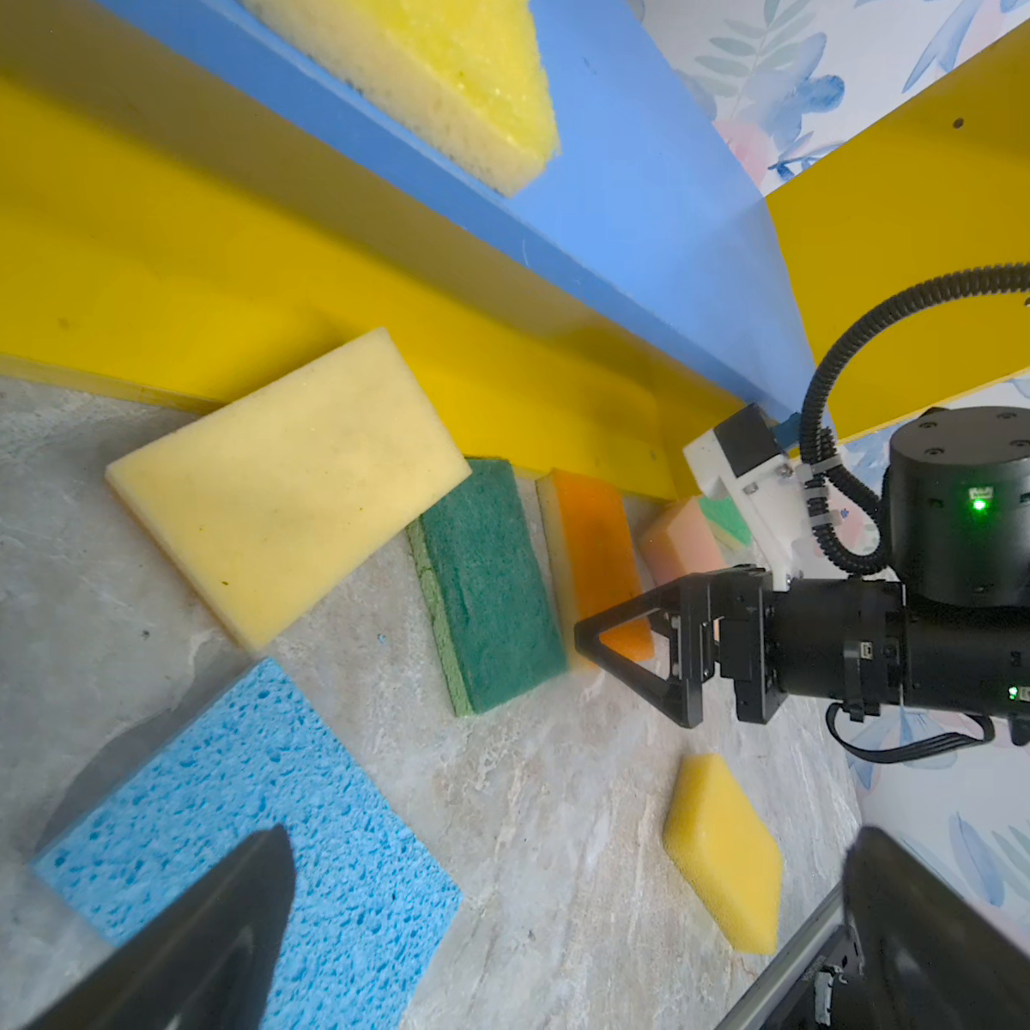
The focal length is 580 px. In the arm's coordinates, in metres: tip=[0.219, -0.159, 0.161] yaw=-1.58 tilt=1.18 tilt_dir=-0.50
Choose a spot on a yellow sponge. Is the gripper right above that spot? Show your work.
Yellow sponge: at (715, 839)
Where the gripper would land: (197, 865)
Error right in the image ≈ 0.298 m
Error up in the image ≈ 0.011 m
Image right, in the arm's axes = (cos(yaw), sin(yaw)) = (cos(-1.58), sin(-1.58)) = (-0.009, -1.000)
Image up, in the arm's axes = (-sin(yaw), cos(yaw)) = (1.000, -0.009)
Move = error right · image right + error up · image up = 0.298 · (-0.009, -1.000) + 0.011 · (1.000, -0.009) = (0.008, -0.298) m
New position = tip + move = (0.219, -0.159) + (0.008, -0.298) = (0.227, -0.457) m
Length of the move = √(0.008² + (-0.298)²) = 0.298 m
Lined up (within 0.02 m)? 0.298 ≥ 0.02, so no
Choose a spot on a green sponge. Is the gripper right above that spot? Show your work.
Green sponge: at (469, 534)
Where the gripper would land: (197, 865)
Error right in the image ≈ 0.082 m
Error up in the image ≈ 0.135 m
Image right, in the arm's axes = (cos(yaw), sin(yaw)) = (cos(-1.58), sin(-1.58)) = (-0.009, -1.000)
Image up, in the arm's axes = (-sin(yaw), cos(yaw)) = (1.000, -0.009)
Move = error right · image right + error up · image up = 0.082 · (-0.009, -1.000) + 0.135 · (1.000, -0.009) = (0.134, -0.083) m
New position = tip + move = (0.219, -0.159) + (0.134, -0.083) = (0.353, -0.242) m
Length of the move = √(0.134² + (-0.083)²) = 0.158 m
Lined up (within 0.02 m)? 0.158 ≥ 0.02, so no
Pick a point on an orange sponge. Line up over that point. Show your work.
Orange sponge: at (584, 517)
Where the gripper would land: (197, 865)
Error right in the image ≈ 0.171 m
Error up in the image ≈ 0.182 m
Image right, in the arm's axes = (cos(yaw), sin(yaw)) = (cos(-1.58), sin(-1.58)) = (-0.009, -1.000)
Image up, in the arm's axes = (-sin(yaw), cos(yaw)) = (1.000, -0.009)
Move = error right · image right + error up · image up = 0.171 · (-0.009, -1.000) + 0.182 · (1.000, -0.009) = (0.180, -0.173) m
New position = tip + move = (0.219, -0.159) + (0.180, -0.173) = (0.399, -0.332) m
Length of the move = √(0.180² + (-0.173)²) = 0.250 m
Already lined up (within 0.02 m)? 0.250 ≥ 0.02, so no
